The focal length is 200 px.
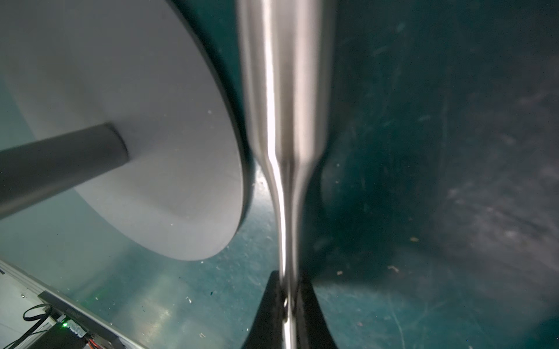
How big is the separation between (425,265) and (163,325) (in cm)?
26.5

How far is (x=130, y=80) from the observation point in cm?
7.4

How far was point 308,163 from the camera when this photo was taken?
0.061 meters

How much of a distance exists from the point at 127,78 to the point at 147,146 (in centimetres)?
2.6

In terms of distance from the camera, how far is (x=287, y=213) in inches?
2.68

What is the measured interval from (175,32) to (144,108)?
33 mm

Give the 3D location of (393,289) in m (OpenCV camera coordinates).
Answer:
(0.042, 0.044, 0.078)

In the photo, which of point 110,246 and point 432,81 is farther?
point 110,246

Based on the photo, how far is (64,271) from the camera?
0.269 meters

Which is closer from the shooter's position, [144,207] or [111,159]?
[111,159]

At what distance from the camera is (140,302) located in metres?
0.206

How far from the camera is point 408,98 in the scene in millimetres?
50

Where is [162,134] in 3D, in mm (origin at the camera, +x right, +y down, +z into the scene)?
(-51, -14, 81)

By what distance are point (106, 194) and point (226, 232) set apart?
83mm

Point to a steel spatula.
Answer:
(284, 90)

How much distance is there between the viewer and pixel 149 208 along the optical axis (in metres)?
0.111

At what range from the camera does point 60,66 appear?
8.4 centimetres
